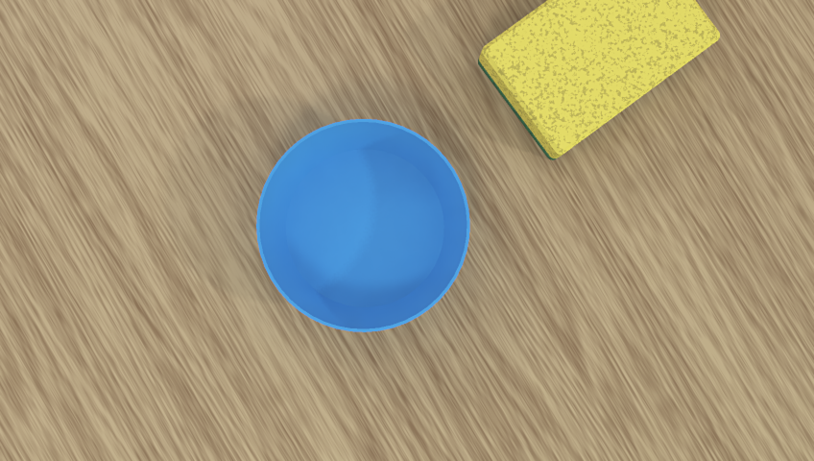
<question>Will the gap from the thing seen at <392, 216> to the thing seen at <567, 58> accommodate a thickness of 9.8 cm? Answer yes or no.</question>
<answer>no</answer>
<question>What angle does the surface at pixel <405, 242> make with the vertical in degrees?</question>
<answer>90</answer>
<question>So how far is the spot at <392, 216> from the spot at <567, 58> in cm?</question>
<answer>11.7</answer>
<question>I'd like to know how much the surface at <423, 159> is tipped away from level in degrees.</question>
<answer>71</answer>
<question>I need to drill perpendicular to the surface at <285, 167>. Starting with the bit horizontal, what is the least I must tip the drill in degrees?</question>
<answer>17</answer>
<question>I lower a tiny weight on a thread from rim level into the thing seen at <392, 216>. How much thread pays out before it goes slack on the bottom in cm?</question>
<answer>2.8</answer>
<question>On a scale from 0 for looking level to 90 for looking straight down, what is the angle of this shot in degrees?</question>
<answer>87</answer>
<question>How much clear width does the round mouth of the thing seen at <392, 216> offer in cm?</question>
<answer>9.9</answer>
